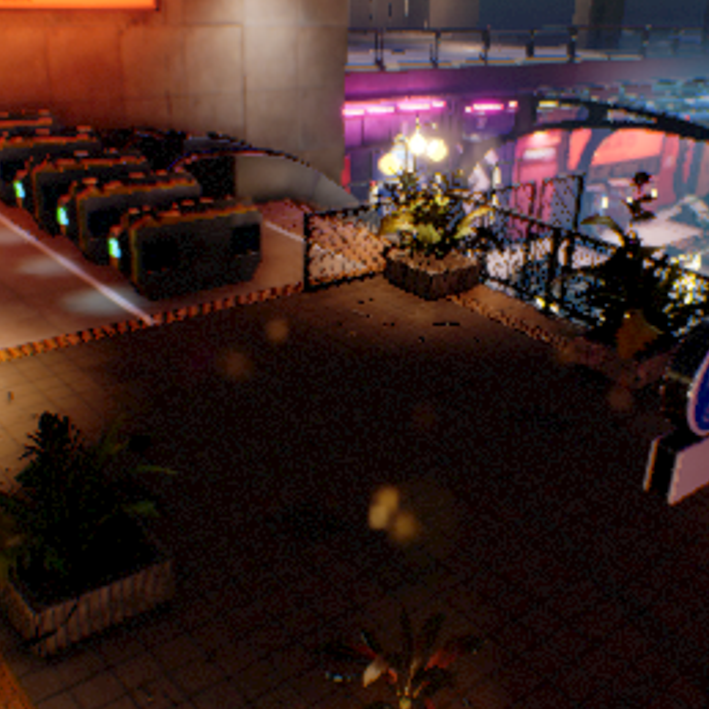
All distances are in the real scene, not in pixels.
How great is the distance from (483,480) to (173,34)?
1469 centimetres

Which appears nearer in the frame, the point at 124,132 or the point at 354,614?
the point at 354,614

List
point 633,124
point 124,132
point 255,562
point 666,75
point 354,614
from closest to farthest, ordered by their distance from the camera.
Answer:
point 354,614 → point 255,562 → point 124,132 → point 633,124 → point 666,75

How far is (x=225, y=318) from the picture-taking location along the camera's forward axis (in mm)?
12038

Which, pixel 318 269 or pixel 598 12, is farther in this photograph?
pixel 598 12

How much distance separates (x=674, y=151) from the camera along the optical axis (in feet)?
129

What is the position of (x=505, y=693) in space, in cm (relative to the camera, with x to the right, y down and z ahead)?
(108, 239, 608)

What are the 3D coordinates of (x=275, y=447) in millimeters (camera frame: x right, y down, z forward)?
(-766, 955, 9029)

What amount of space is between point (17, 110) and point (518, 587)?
15272 millimetres

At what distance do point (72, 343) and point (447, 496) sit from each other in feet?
17.7

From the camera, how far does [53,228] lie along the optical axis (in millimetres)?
14919

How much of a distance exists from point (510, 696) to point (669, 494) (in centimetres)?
264

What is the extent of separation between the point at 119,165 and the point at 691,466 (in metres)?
13.0

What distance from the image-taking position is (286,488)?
8.36 metres

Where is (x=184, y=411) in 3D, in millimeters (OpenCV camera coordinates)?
(-1788, 629, 9666)

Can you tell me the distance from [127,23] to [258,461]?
13423 millimetres

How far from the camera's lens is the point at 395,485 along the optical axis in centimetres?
843

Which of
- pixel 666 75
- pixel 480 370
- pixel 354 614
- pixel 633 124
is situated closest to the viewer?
pixel 354 614

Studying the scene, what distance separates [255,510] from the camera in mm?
8034

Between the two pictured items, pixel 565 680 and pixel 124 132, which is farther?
pixel 124 132

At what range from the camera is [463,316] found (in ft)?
40.7

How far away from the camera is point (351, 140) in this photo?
28.9 meters

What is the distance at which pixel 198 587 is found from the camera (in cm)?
708
